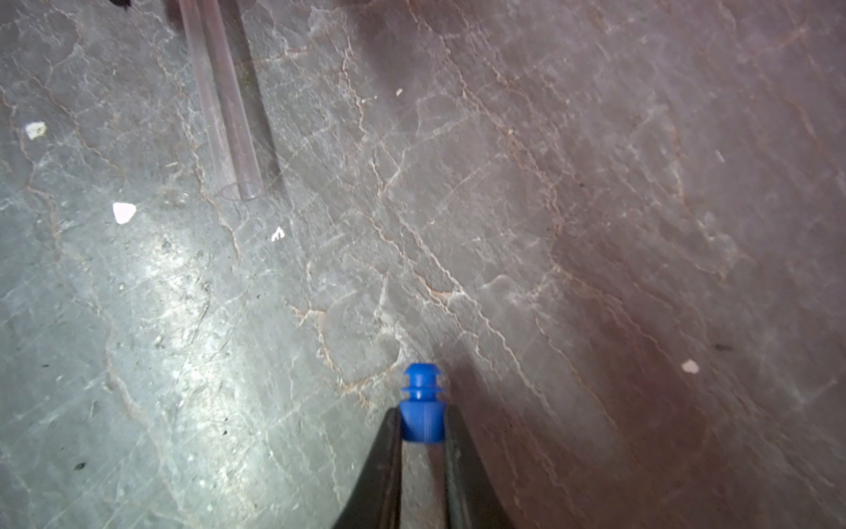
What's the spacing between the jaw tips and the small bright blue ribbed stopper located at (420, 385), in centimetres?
1.5 cm

